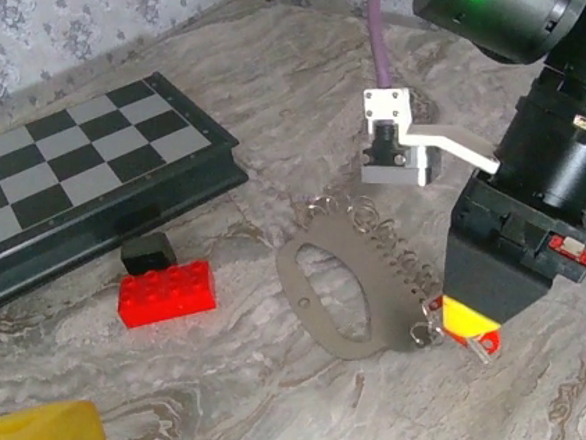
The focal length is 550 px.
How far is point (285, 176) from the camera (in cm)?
49.3
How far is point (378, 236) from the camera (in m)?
0.43
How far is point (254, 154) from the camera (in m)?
0.52
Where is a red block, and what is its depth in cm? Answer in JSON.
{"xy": [178, 290], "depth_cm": 37.7}
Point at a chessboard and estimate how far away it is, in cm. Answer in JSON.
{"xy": [50, 193], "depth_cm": 43.4}
